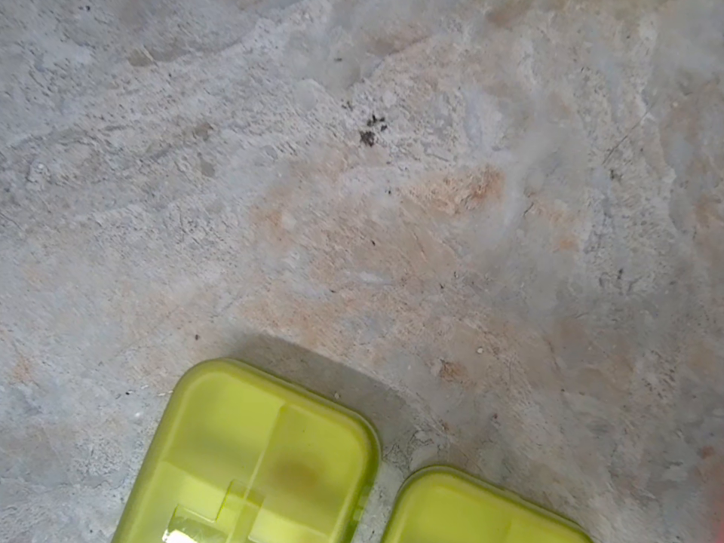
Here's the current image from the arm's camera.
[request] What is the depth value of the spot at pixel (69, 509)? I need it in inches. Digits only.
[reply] 7.6
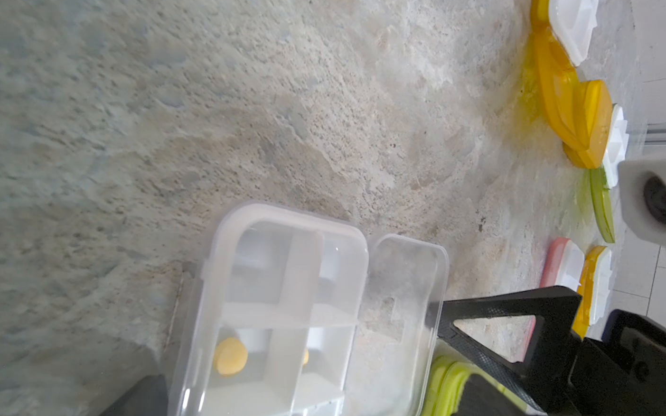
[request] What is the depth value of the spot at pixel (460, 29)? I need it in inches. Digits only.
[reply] 7.1
